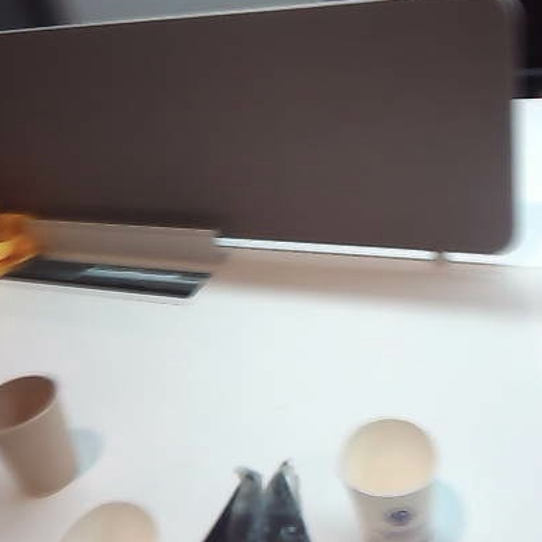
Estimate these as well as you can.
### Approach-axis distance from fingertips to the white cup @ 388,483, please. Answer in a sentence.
That'd be 0.260 meters.

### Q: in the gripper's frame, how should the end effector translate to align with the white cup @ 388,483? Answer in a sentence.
Correction is 0.054 meters to the right and 0.346 meters down.

